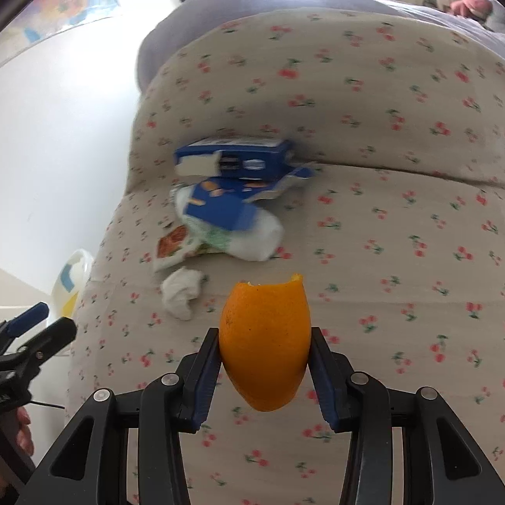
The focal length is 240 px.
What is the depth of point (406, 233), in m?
0.163
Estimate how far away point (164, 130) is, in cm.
19.8
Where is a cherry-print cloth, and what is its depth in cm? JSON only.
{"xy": [432, 260], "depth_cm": 14.8}
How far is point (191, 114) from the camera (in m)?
0.177
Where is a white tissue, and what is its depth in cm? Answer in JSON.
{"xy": [182, 286], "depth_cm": 18.4}
